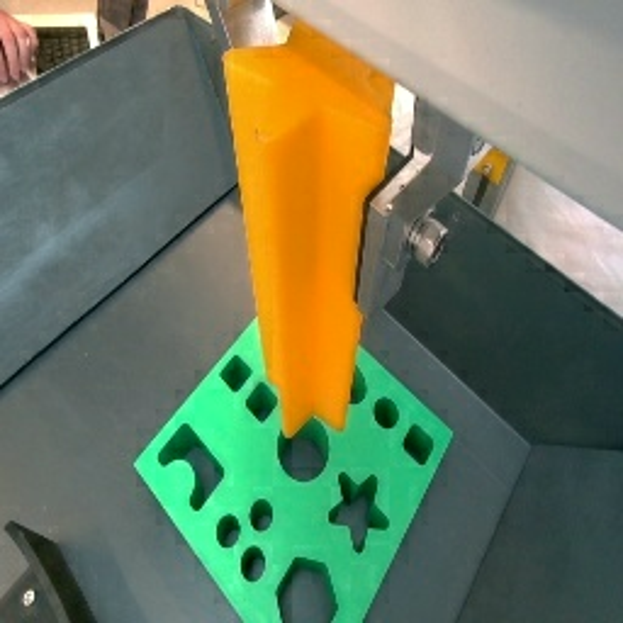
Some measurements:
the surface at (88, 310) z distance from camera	20 inches
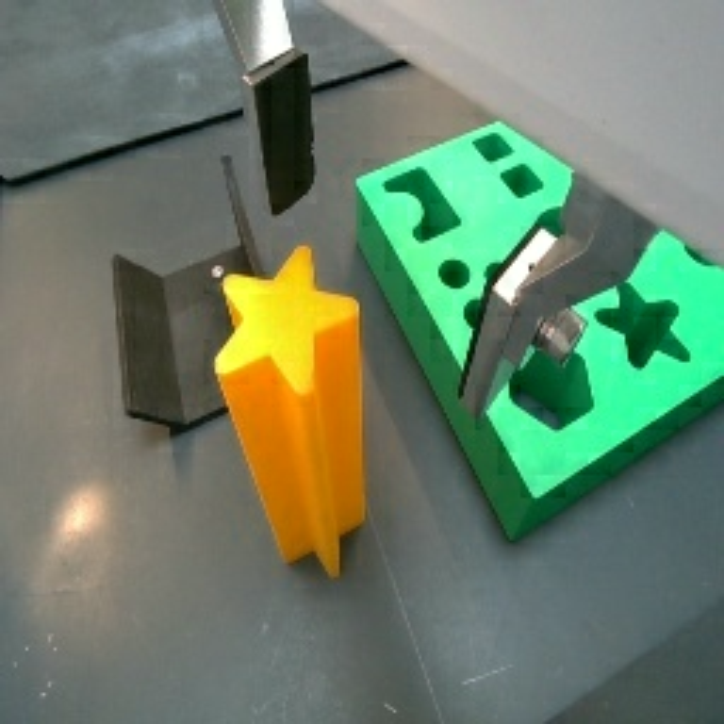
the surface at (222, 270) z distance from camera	14 inches
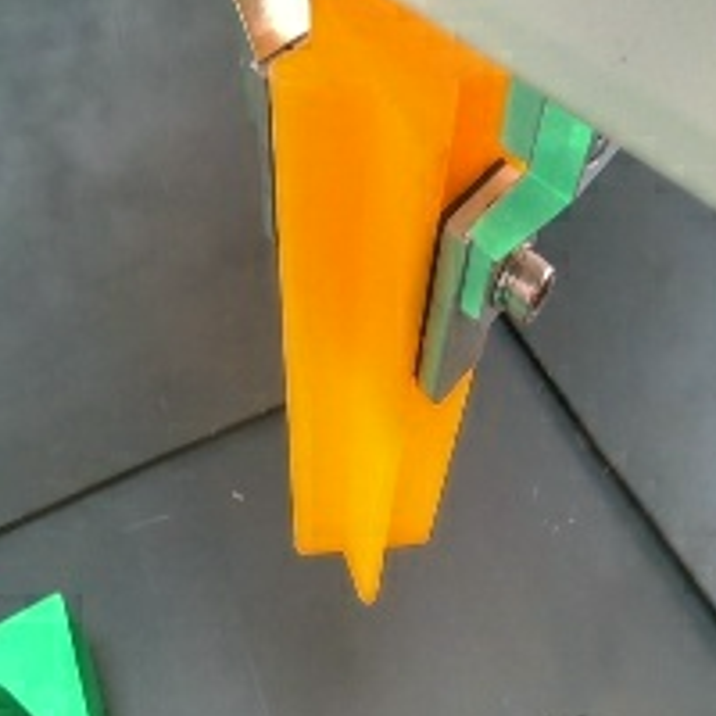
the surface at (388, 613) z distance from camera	12 inches
